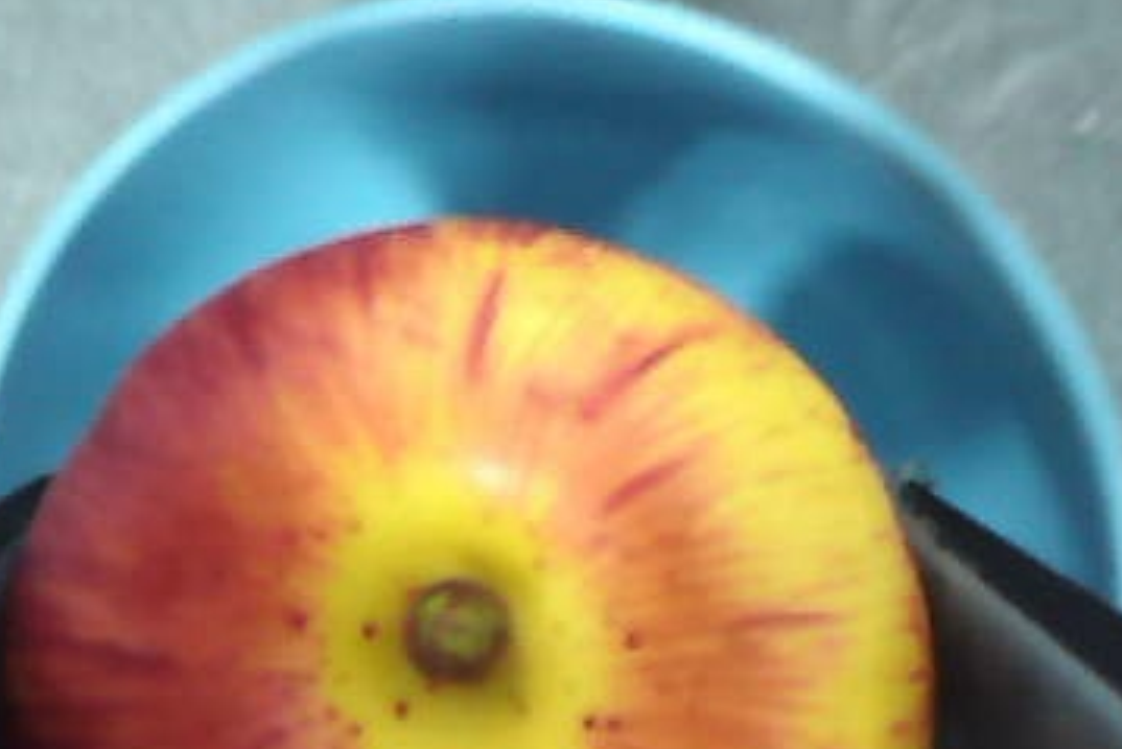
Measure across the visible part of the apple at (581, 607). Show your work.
Real span ≈ 6.6 cm
Opposite edges: (7, 607), (922, 607)
Apparent span = 922 - 7 = 915 px
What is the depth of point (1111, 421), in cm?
17.3
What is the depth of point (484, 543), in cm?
9.2
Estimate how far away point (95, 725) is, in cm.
9.3
